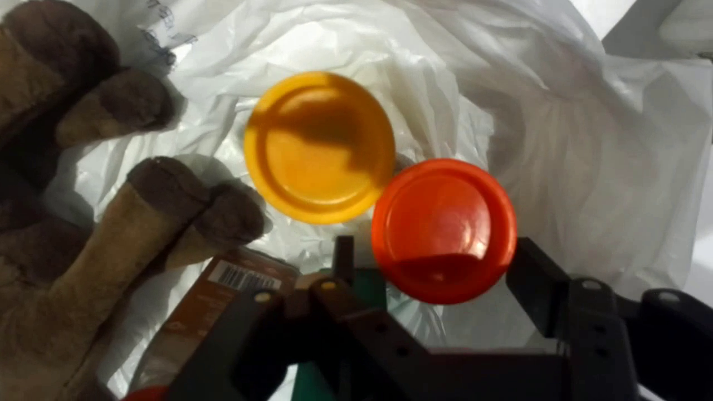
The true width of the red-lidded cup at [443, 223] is 5.1cm.
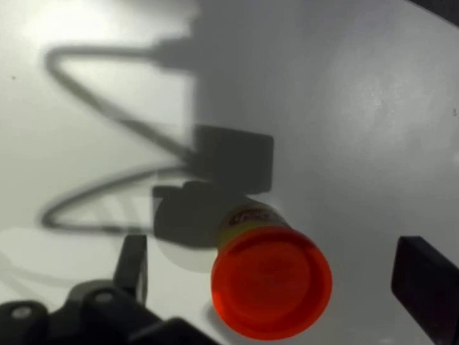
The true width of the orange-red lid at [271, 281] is 5.3cm.
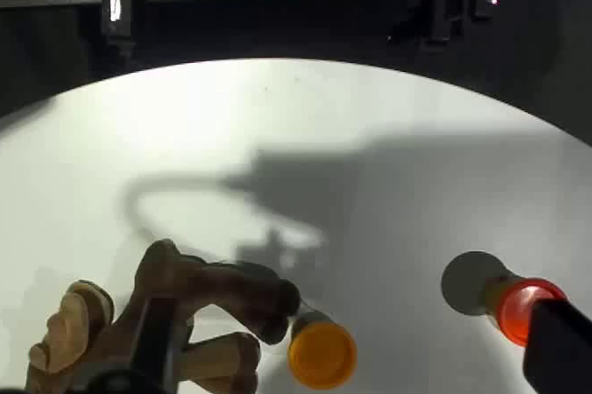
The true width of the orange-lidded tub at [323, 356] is 5.3cm.
